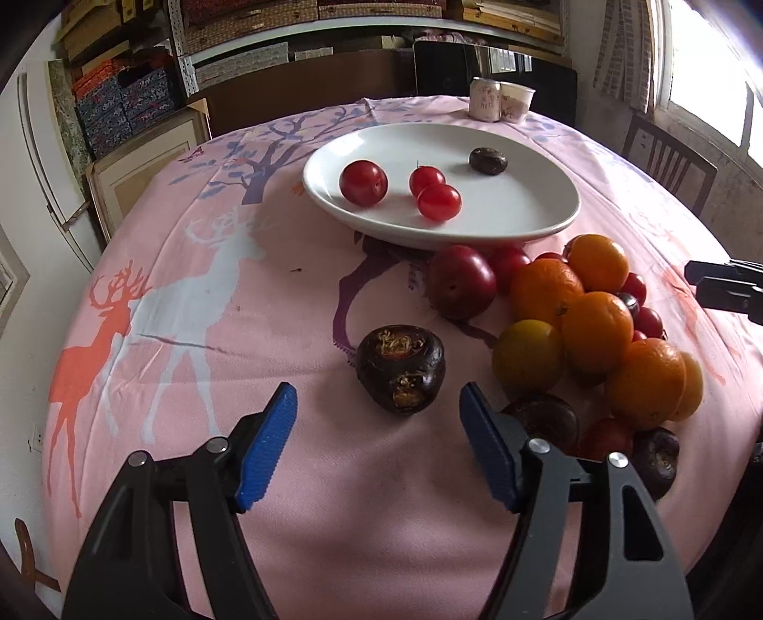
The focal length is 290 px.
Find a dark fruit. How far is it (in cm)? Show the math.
Pixel: (401, 360)
Opposite edges: (357, 357), (443, 379)
Apparent size = sqrt((443 - 357)**2 + (379 - 357)**2) = 89 px
Actual size ~ 4.1 cm
Depth = focal length * actual size / apparent size = 290 * 4.1 / 89 = 13.4 cm
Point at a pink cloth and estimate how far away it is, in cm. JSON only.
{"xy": [377, 520], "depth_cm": 10.1}
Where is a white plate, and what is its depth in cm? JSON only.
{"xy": [531, 201], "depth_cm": 23.8}
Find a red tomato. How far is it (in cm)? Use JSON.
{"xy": [364, 183], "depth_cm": 21.2}
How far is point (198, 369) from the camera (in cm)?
15.2
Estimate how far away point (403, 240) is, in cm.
17.5
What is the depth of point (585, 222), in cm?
22.9
